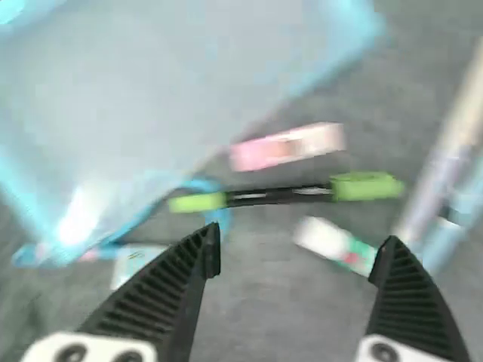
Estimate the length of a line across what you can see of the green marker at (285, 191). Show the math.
Real span ≈ 14.7 cm
Edge pixels: (170, 199), (402, 183)
Span in the image = √((402 - 170)² + (199 - 183)²) = 233 px
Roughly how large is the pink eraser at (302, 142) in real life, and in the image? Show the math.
Real span ≈ 7.1 cm
Edge pixels: (231, 159), (342, 133)
Span in the image = √((342 - 231)² + (159 - 133)²) = 114 px
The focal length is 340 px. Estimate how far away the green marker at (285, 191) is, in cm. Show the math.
Depth = focal length · real span / span in the image = 340 · 14.7 / 233 = 21.5 cm
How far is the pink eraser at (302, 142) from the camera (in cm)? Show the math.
Depth = focal length · real span / span in the image = 340 · 7.1 / 114 = 21.2 cm
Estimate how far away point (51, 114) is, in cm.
19.4
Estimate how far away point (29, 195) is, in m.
0.200
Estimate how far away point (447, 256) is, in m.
0.230
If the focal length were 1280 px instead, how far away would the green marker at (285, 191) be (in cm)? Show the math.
Depth = focal length · real span / span in the image = 1280 · 14.7 / 233 = 80.8 cm
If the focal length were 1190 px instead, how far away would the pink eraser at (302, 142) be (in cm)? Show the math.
Depth = focal length · real span / span in the image = 1190 · 7.1 / 114 = 74.1 cm
